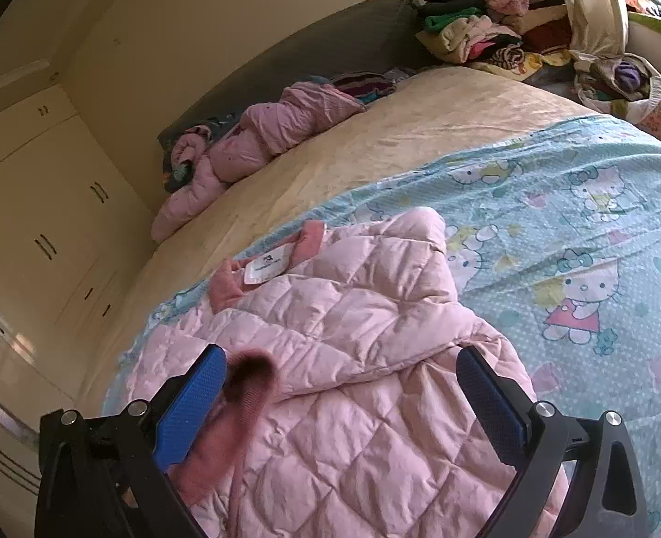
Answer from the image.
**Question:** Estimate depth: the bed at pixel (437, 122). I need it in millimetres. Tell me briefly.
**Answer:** Close to 643 mm.

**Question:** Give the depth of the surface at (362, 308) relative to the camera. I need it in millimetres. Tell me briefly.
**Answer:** It's 273 mm away.

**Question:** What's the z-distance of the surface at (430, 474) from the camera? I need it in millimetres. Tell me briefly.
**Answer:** About 143 mm.

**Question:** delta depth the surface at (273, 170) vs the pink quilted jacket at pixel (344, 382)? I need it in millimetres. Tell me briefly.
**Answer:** Looks like 877 mm.

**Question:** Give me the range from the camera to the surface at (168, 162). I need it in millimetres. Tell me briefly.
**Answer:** Close to 1492 mm.

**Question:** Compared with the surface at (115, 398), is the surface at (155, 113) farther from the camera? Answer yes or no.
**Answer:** yes

